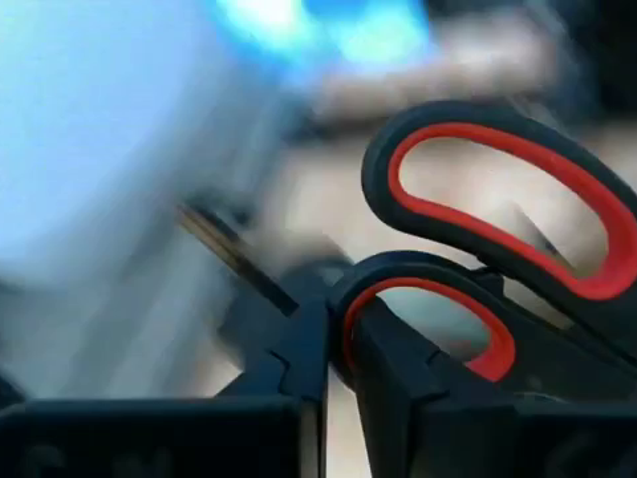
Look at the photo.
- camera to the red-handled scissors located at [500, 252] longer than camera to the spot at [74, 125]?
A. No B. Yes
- A. No
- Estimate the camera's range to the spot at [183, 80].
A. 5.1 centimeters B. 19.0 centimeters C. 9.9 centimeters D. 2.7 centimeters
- B. 19.0 centimeters
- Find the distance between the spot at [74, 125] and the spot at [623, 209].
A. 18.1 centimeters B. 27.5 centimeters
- A. 18.1 centimeters
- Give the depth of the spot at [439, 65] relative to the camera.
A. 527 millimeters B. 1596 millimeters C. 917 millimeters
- A. 527 millimeters
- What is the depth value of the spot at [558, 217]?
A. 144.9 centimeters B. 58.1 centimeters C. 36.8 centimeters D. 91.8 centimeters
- C. 36.8 centimeters
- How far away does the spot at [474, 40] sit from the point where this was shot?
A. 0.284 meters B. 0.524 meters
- B. 0.524 meters
